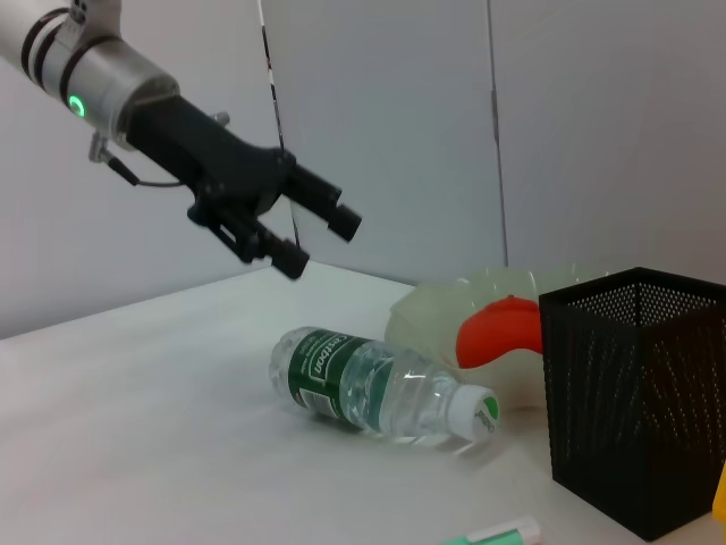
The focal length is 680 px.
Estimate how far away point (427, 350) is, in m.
0.536
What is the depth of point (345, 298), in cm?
80.0
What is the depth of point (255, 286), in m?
0.904
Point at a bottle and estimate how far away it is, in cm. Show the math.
Location: (379, 386)
Edge pixels: (374, 431), (396, 348)
Span in the image = sqrt((396 - 374)^2 + (431 - 348)^2) = 86 px
Real span: about 5.6 cm
Distance from the camera = focal length * real span / span in the image = 680 * 5.6 / 86 = 44.3 cm
